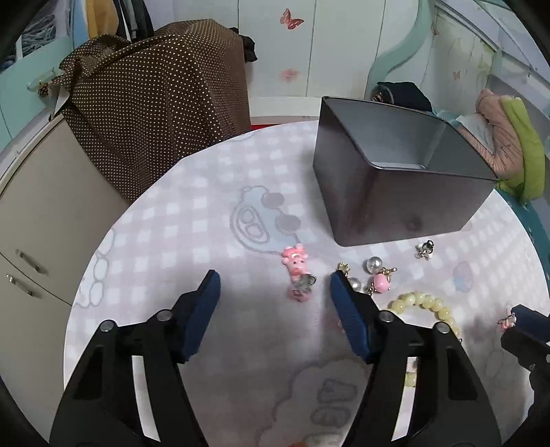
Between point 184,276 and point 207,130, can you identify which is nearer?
point 184,276

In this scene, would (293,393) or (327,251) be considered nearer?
(293,393)

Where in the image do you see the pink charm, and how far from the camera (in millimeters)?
[297,275], 127 millimeters

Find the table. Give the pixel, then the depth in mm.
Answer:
(206, 213), 156 mm

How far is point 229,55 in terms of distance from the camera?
51.2cm

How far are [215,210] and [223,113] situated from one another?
48.5 centimetres

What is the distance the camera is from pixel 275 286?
0.123 m

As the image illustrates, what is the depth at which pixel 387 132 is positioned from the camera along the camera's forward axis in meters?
0.164

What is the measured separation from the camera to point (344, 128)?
108mm

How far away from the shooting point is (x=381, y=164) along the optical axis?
0.637 feet

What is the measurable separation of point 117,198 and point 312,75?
117.4cm

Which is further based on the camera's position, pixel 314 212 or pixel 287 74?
pixel 287 74

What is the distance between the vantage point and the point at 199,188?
172 millimetres

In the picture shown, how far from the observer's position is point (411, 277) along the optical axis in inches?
4.83

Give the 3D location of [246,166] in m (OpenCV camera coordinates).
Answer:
(-0.026, -0.050, 0.189)

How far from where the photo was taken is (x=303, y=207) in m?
0.160

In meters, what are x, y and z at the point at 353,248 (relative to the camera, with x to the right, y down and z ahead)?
(0.054, 0.018, 0.139)

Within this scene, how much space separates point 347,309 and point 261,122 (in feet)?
3.259

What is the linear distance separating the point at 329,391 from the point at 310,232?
4.13 inches
